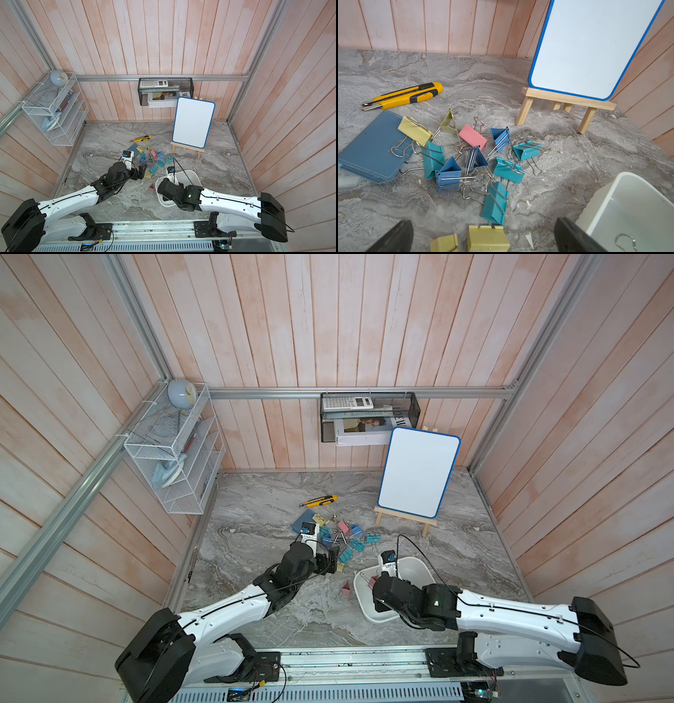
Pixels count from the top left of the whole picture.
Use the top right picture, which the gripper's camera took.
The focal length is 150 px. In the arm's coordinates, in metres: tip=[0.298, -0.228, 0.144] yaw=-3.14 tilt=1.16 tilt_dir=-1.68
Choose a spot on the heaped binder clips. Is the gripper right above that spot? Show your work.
Heaped binder clips: at (475, 161)
Where the gripper would land: (459, 246)
Offset right in the image ≈ 0.010 m
Offset up in the image ≈ 0.098 m
Image right, in the arm's axes = (cos(yaw), sin(yaw)) = (cos(-3.14), sin(-3.14)) = (-1.000, -0.002)
Image up, in the arm's axes = (-sin(yaw), cos(yaw)) = (0.002, -1.000)
Move = offset right × image right + offset up × image up = 0.010 × (-1.000, -0.002) + 0.098 × (0.002, -1.000) = (-0.010, -0.098) m
Target = tip + move = (0.298, -0.228) + (-0.010, -0.098) = (0.288, -0.326) m
Distance to move = √((-0.010)² + (-0.098)²) = 0.099 m
Lined up (within 0.02 m)? 0.099 ≥ 0.02, so no
